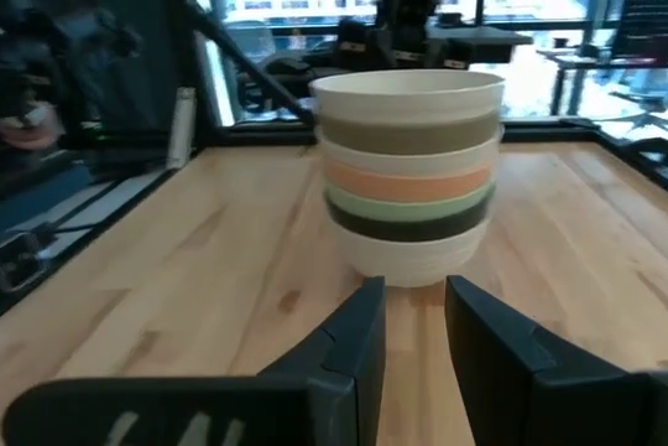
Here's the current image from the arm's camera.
Give me the side offset to the top white bowl at pixel column 395, row 97, measured from the fingertips. I need it in millimeters. Tell me briefly. 3 mm to the left, roughly.
how much further does the gripper need to advance to be level with the top white bowl at pixel column 395, row 97
I need it in millimeters. Tell me briefly. Around 172 mm to go.
vertical distance from gripper axis to the top white bowl at pixel column 395, row 97 (end-effector frame), in millimeters? Answer in a sentence. The top white bowl at pixel column 395, row 97 is 41 mm up.
